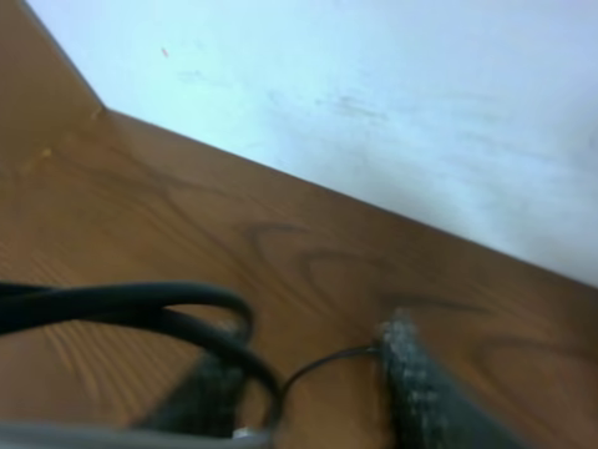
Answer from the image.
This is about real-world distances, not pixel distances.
What is the Euclidean distance between the spot at (72,280) and the spot at (196,33)? -> Straight line: 36.5 cm.
Quick one: the spot at (148,147) or the spot at (522,54), which is farther out from the camera? -> Farther: the spot at (148,147)
Between the spot at (192,144) and the spot at (415,155), which is nearer the lens? -> The spot at (415,155) is closer to the camera.
Range to the spot at (196,33)? -> Around 45.3 cm.
